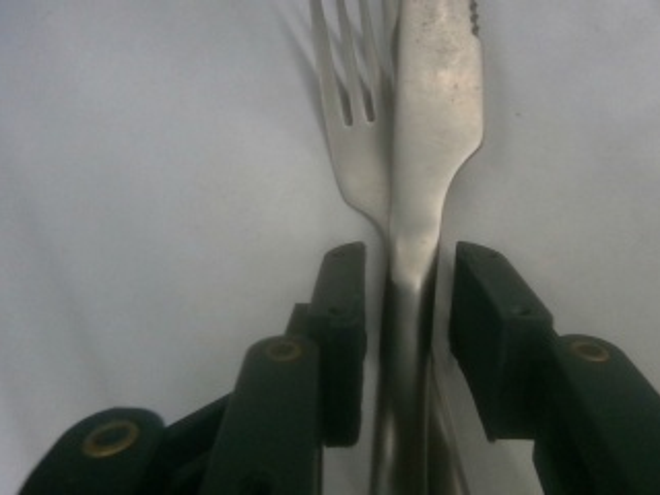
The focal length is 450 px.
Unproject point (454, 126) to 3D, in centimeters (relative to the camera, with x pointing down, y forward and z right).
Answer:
(-2.8, 10.0, 2.9)

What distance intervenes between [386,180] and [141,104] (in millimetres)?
72

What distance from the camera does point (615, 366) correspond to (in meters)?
0.060

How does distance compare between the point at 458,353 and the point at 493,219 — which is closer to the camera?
the point at 458,353

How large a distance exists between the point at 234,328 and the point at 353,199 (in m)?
0.045

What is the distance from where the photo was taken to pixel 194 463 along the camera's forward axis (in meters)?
0.062

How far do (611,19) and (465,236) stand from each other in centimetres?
7.5

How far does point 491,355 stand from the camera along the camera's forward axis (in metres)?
0.071

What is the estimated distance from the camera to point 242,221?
0.120m

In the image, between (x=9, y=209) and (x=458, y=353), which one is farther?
(x=9, y=209)

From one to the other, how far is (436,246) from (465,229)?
0.059 ft

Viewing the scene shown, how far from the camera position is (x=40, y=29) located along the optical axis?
13.6 cm

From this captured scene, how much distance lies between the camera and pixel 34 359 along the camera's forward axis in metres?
0.120

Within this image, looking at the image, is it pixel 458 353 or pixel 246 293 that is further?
pixel 246 293

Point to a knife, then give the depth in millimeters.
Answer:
(434, 124), 101 millimeters

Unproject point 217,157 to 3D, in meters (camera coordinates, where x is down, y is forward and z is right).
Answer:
(-0.024, 0.124, -0.030)

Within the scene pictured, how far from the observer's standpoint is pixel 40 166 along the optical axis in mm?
129

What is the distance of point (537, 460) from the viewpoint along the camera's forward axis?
6.6 centimetres

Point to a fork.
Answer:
[355, 114]
